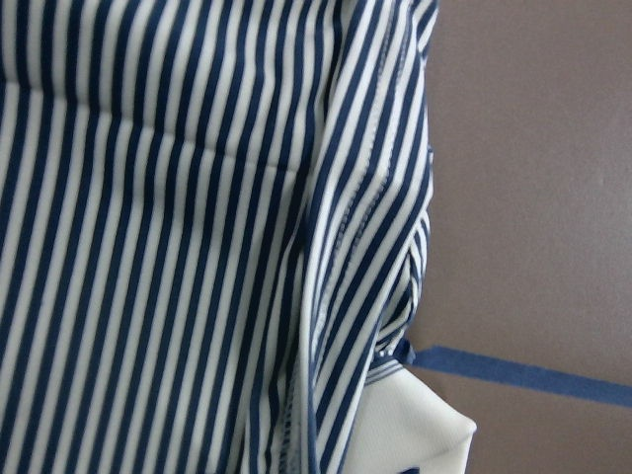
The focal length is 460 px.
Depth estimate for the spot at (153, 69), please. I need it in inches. about 5.3in
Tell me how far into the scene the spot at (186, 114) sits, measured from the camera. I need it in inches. about 5.5in
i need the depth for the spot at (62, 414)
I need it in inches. about 5.2in
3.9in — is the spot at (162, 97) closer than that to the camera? nope
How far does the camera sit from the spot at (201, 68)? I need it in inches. about 5.4in
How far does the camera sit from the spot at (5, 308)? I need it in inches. about 5.1in
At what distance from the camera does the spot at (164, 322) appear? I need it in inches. about 5.6in
